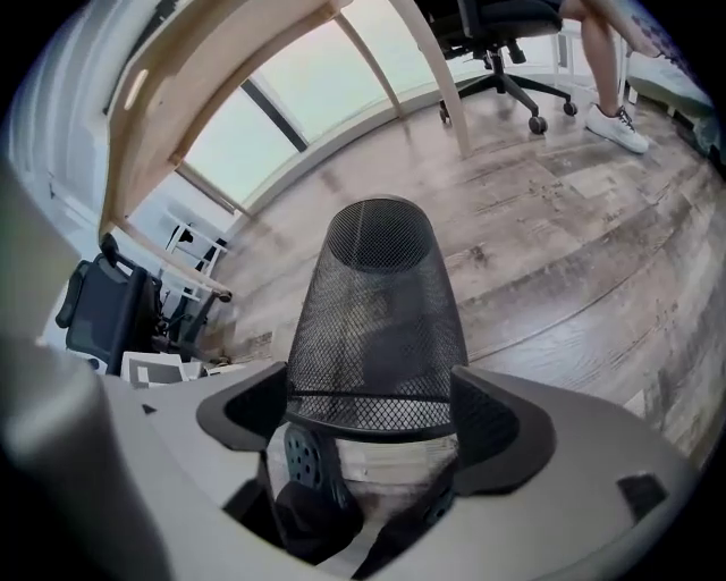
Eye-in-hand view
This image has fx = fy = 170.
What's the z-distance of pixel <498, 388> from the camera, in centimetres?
5 centimetres

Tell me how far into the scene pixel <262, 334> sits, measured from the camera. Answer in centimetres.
52 centimetres

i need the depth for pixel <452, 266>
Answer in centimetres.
32 centimetres

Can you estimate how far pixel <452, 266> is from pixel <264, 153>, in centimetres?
154 centimetres

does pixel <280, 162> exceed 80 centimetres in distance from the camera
yes

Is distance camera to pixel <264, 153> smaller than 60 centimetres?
no

